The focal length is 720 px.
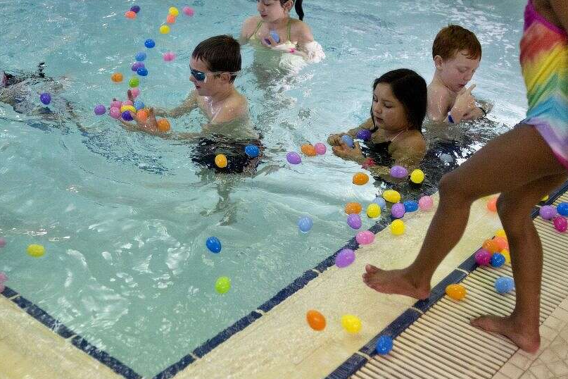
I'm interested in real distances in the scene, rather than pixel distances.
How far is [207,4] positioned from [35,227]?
3.85 metres

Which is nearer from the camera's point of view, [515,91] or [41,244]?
[41,244]

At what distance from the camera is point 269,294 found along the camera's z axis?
3.20 m

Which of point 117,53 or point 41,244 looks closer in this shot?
point 41,244

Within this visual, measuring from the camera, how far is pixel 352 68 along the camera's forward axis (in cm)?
578

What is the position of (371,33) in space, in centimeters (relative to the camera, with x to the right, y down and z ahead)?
(79, -141, 649)

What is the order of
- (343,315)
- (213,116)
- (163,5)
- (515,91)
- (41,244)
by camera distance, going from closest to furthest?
1. (343,315)
2. (41,244)
3. (213,116)
4. (515,91)
5. (163,5)

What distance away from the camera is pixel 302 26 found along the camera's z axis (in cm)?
552

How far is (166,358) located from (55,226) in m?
1.20

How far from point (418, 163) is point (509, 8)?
13.0 feet

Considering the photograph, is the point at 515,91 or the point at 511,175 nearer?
the point at 511,175

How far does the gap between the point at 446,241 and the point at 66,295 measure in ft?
5.48

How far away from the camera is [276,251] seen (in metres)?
3.52

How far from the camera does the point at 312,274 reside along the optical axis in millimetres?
3121

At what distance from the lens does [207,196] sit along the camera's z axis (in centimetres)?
396

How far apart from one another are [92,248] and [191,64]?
3.98 feet

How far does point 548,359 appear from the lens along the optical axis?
2.68 meters

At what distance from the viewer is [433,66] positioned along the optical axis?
588 cm

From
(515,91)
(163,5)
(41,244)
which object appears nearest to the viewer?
(41,244)

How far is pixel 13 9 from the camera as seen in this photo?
6.36 metres

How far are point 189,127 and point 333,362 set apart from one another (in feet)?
7.66

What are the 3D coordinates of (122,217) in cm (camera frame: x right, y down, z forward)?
(-86, 15, 375)

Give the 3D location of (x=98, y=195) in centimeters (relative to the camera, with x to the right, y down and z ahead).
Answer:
(-103, 3, 393)
